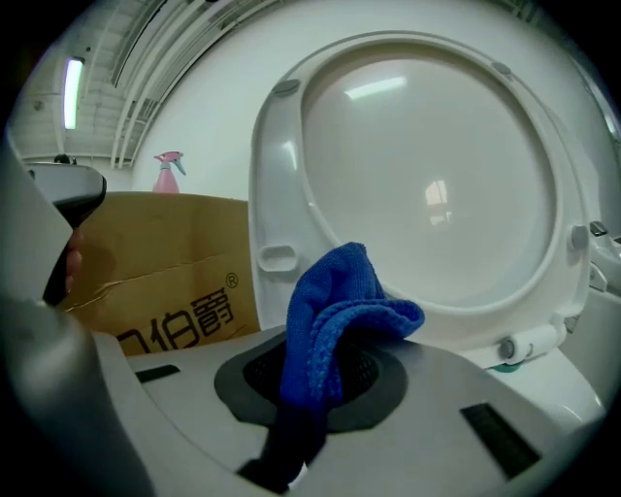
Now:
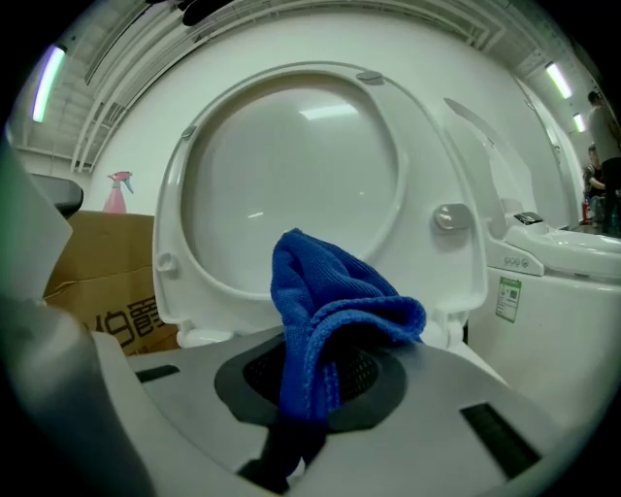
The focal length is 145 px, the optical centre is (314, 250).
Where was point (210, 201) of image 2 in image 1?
[353, 175]
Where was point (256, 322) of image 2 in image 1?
[423, 333]
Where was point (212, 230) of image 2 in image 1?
[366, 216]
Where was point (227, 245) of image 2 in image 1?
[394, 238]
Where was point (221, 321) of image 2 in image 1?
hidden
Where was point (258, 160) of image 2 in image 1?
[419, 133]
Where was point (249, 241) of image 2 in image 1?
[429, 235]
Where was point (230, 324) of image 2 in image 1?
hidden
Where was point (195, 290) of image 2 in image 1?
hidden
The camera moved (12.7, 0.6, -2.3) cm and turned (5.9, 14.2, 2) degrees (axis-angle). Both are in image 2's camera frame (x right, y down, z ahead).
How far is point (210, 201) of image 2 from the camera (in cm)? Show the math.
In image 1: (353, 175)
Lens distortion: too large to triangulate
Estimated depth ≈ 15.0 cm
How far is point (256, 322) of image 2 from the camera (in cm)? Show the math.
In image 1: (423, 333)
Lens distortion: too large to triangulate
Estimated depth ≈ 13.2 cm
